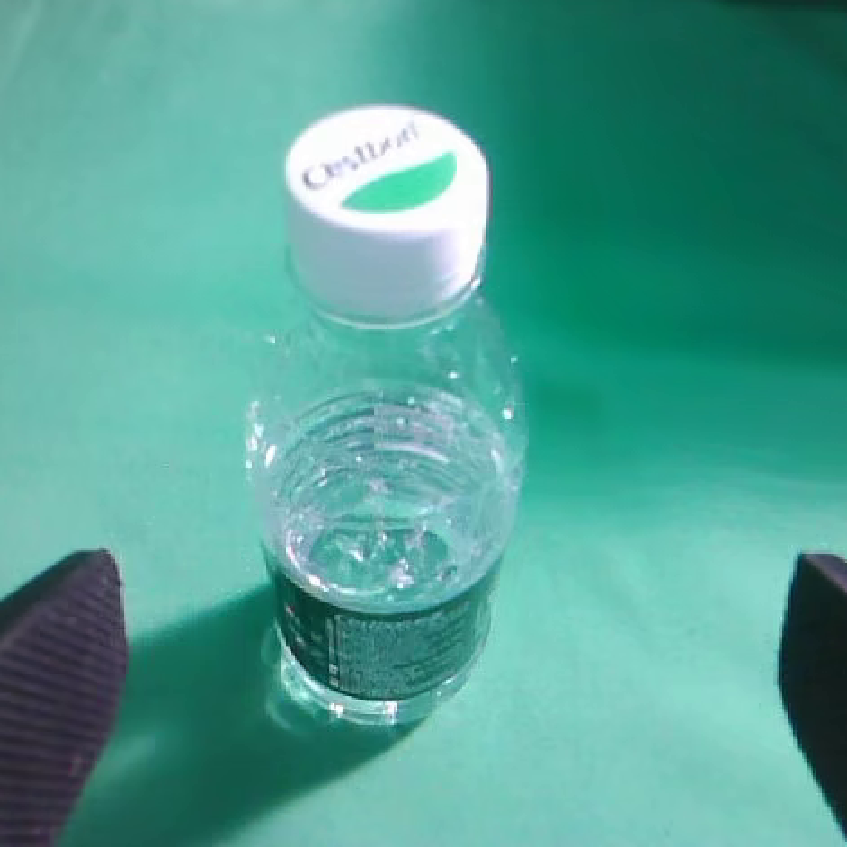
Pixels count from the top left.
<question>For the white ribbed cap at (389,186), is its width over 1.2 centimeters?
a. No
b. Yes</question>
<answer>b</answer>
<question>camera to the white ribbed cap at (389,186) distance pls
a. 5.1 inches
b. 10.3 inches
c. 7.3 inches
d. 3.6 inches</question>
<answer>a</answer>
